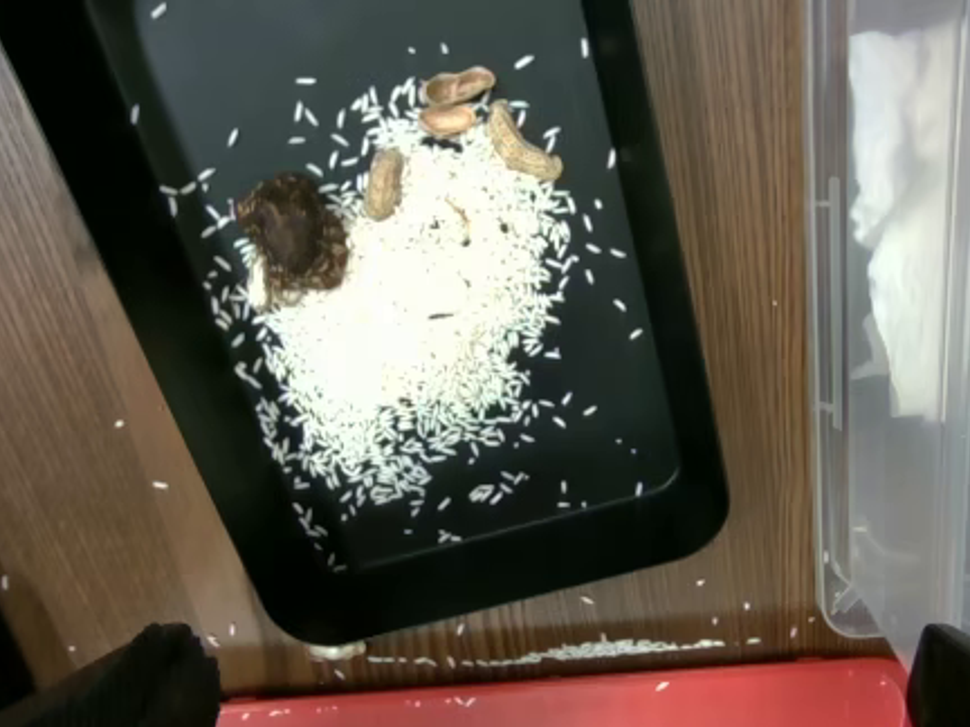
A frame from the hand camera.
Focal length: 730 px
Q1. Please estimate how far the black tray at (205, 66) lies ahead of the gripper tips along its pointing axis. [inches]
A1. ~8 inches.

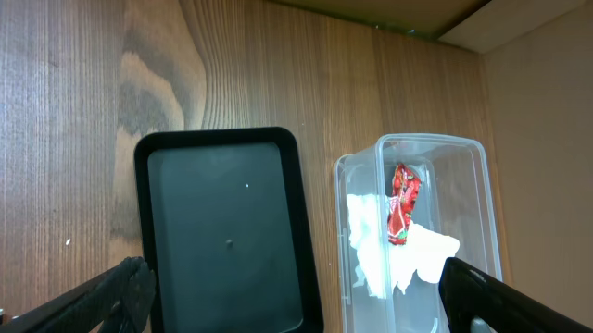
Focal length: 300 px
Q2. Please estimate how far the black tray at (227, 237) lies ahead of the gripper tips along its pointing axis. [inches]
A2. ~9 inches.

